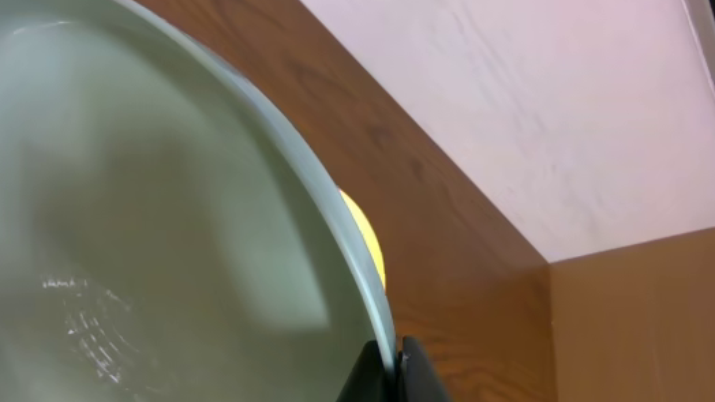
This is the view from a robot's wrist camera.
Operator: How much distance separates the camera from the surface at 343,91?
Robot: ~56.4 centimetres
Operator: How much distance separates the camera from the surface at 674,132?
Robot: ~60.8 centimetres
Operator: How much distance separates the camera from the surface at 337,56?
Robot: ~57.9 centimetres
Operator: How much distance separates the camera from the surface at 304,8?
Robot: ~55.9 centimetres
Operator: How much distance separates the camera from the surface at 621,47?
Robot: ~52.6 centimetres
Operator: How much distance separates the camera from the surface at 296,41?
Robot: ~52.7 centimetres
